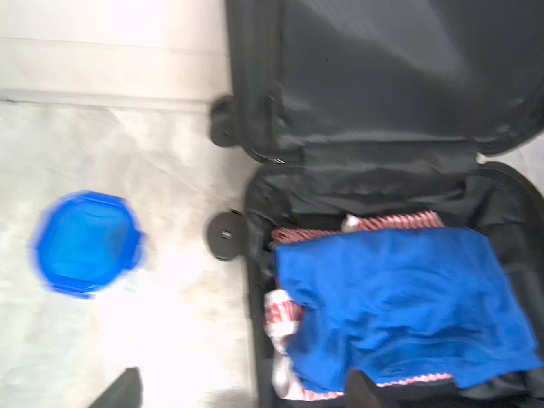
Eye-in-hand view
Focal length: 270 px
### Suppose the image is cut down the middle and the two halves trade places. Would the blue cloth at (x=406, y=296) then sit in the left-hand half?
[A] no [B] yes
[B] yes

### Pushing the blue cloth at (x=406, y=296) from its left side in the image, would it travel toward the edge or the middle of the photo?
[A] the middle [B] the edge
[B] the edge

